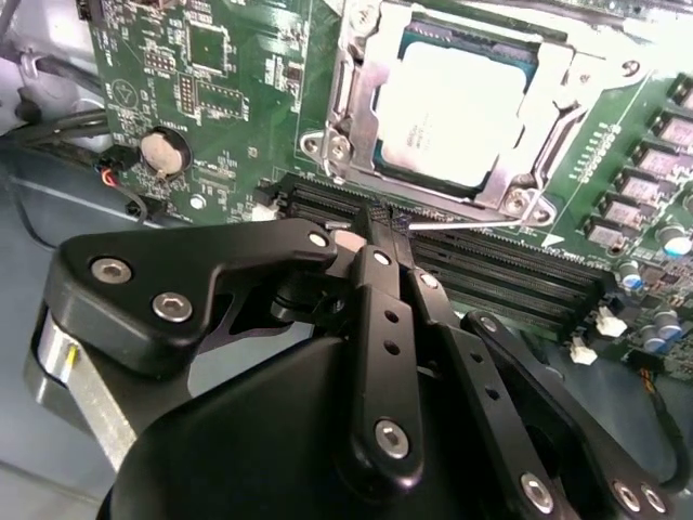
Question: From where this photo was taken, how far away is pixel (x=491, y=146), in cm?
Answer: roughly 14.7 centimeters

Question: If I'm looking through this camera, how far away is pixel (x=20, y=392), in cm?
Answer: roughly 14.8 centimeters

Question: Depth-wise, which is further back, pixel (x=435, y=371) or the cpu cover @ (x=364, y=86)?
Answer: the cpu cover @ (x=364, y=86)

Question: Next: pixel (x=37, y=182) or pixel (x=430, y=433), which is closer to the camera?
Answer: pixel (x=430, y=433)

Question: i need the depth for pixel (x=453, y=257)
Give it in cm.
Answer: roughly 18.6 centimeters

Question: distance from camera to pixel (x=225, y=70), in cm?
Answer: roughly 16.3 centimeters

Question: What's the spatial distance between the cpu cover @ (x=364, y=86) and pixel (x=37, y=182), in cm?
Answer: roughly 18.7 centimeters

